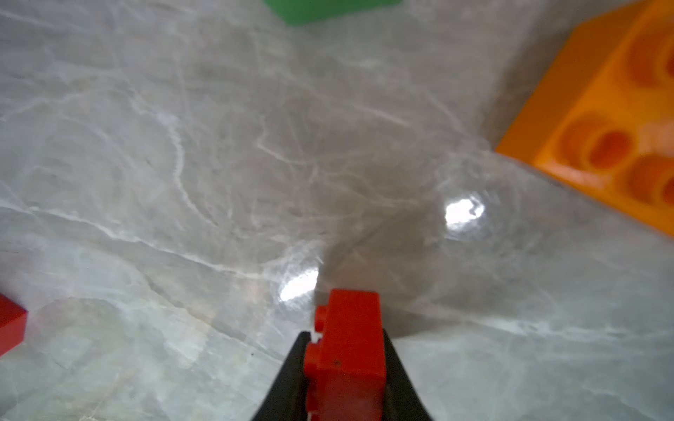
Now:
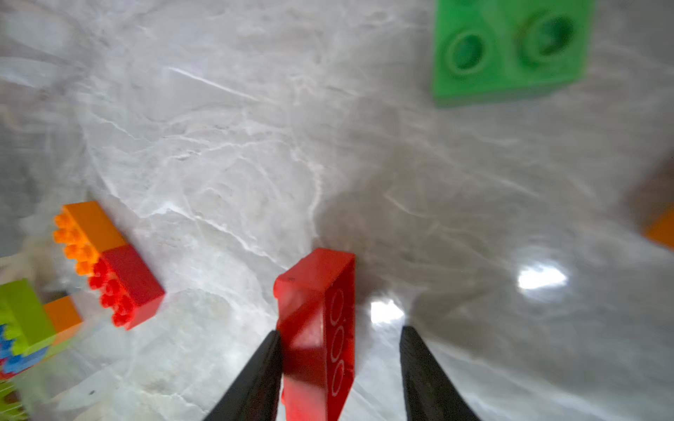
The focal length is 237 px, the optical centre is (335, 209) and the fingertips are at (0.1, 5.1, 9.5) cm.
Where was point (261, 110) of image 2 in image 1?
[71, 45]
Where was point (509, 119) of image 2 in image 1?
[369, 35]
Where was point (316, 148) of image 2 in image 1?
[161, 93]
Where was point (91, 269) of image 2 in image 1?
out of view
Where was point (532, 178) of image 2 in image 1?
[399, 104]
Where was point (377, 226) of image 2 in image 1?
[257, 183]
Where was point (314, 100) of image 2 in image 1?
[140, 25]
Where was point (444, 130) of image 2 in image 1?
[304, 55]
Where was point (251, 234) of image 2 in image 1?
[112, 218]
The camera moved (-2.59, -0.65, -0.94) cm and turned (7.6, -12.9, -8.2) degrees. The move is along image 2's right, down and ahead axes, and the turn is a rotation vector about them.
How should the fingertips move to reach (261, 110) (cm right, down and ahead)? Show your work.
In image 1: (71, 45)
Lens distortion: small
With the camera's turn undone = (71, 45) rotated by (-7.6, 12.9, 8.2) degrees = (198, 87)
Shift in x = 198 - 261 = -63 px
Pixels from centre = 198 - 335 = -137 px
Depth = (focal length · move right - pixels from centre · move ahead) / shift = (237 · (-2.59) - (-137) · (-0.94)) / (-63) = (-613.83 - 128.78) / (-63) = -742.61 / (-63) = 11.8 cm
Right of the camera ≈ -3.7 cm
Down from the camera ≈ -4.6 cm
Offset = (right, down, depth) - fingertips = (-3.7, -4.6, 11.8) - (0.1, 5.1, 9.5) = (-3.8, -9.7, 2.3) cm
Between the fingers? no
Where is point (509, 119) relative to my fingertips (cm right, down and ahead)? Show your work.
In image 1: (369, 35)
Lens distortion: small
With the camera's turn undone = (369, 35) rotated by (-7.6, 12.9, 8.2) degrees = (443, 80)
Shift in x = 443 - 509 = -66 px
Pixels from centre = 443 - 335 = 108 px
Depth = (focal length · move right - pixels from centre · move ahead) / shift = (237 · (-2.59) - 108 · (-0.94)) / (-66) = (-613.83 - (-101.52)) / (-66) = -512.31 / (-66) = 7.8 cm
Right of the camera ≈ 5.7 cm
Down from the camera ≈ -2.7 cm
Offset = (right, down, depth) - fingertips = (5.7, -2.7, 7.8) - (0.1, 5.1, 9.5) = (5.6, -7.8, -1.7) cm
Between the fingers? no
